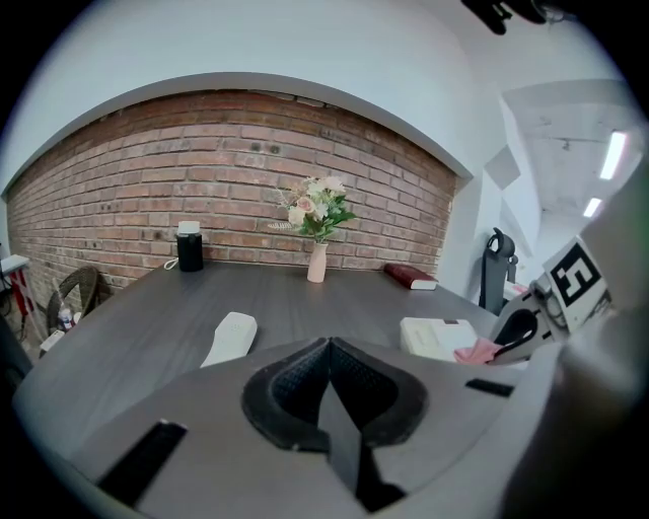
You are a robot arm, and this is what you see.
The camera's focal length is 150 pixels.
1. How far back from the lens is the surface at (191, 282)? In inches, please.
13.4 inches
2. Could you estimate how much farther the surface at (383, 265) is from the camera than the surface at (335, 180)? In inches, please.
16.0 inches
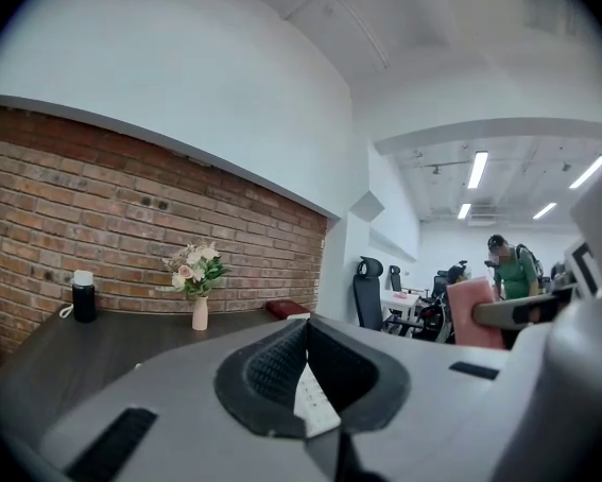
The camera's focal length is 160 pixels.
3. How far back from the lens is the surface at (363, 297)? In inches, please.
41.0 inches
